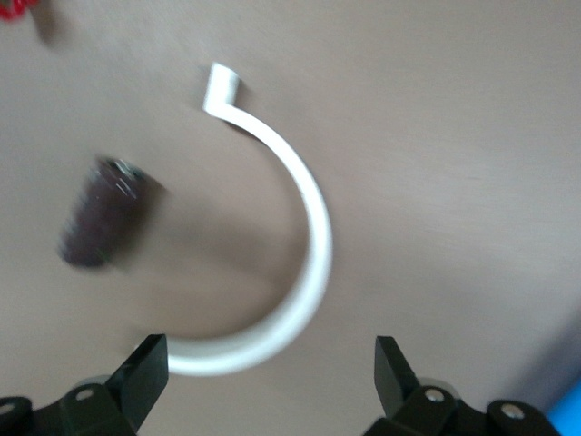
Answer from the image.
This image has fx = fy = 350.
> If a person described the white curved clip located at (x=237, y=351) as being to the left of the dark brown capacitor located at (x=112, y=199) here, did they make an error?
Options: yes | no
yes
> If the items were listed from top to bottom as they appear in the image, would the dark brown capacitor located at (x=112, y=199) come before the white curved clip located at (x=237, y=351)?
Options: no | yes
yes
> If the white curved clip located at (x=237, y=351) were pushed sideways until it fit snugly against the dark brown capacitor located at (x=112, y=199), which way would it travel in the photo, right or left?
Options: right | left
left
